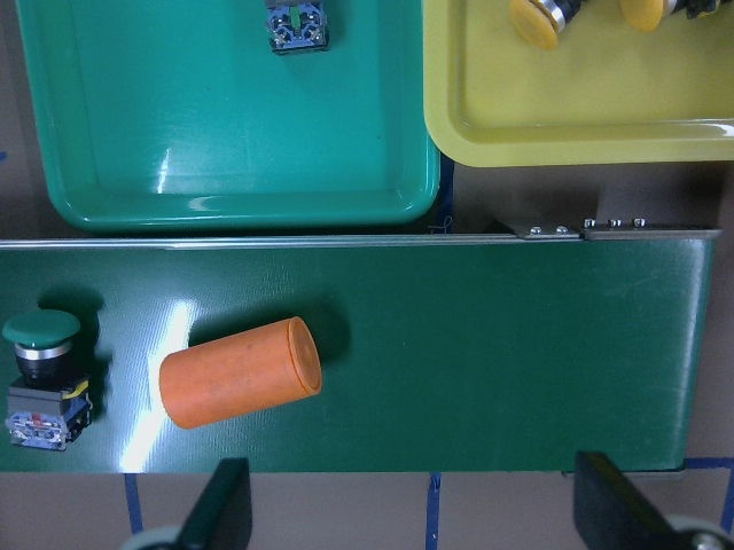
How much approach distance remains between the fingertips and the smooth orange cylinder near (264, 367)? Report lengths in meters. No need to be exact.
0.13
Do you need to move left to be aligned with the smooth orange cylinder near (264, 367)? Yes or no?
Yes
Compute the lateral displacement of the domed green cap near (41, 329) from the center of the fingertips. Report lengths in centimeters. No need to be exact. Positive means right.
-20
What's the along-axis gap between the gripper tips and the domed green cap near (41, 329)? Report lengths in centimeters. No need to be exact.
15
